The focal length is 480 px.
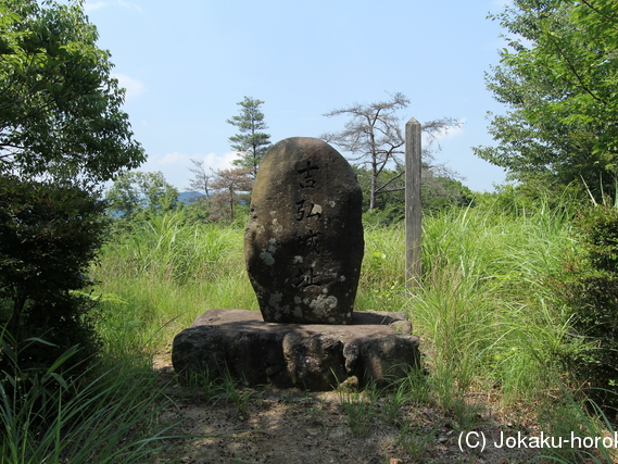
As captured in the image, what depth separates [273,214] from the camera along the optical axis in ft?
14.0

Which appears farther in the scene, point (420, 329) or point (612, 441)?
point (420, 329)

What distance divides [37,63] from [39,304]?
1.93 meters

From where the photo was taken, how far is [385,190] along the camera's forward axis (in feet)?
48.3

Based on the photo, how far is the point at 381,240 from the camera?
6611mm

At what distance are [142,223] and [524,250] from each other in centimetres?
638

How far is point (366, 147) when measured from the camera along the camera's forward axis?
48.8 ft

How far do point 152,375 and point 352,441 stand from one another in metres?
1.61

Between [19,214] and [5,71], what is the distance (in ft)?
7.69

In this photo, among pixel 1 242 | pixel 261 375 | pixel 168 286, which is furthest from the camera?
pixel 168 286

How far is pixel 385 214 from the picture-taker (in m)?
12.9

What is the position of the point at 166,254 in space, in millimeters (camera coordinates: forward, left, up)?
(7226, 2152, -345)

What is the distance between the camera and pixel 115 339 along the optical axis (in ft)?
14.0

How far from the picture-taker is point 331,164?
427 cm

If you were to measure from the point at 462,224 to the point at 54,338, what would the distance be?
4.62m

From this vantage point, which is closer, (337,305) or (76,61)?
(76,61)

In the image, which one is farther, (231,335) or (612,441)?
(231,335)

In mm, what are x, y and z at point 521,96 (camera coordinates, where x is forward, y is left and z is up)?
(11968, -5380, 3430)

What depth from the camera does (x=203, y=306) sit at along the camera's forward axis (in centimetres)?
575

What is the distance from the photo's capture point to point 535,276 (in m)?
4.24

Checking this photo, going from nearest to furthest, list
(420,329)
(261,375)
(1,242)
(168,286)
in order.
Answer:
1. (1,242)
2. (261,375)
3. (420,329)
4. (168,286)

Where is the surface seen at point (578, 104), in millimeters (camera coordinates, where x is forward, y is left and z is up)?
(4745, -2702, 1275)

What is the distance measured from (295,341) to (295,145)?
5.75ft
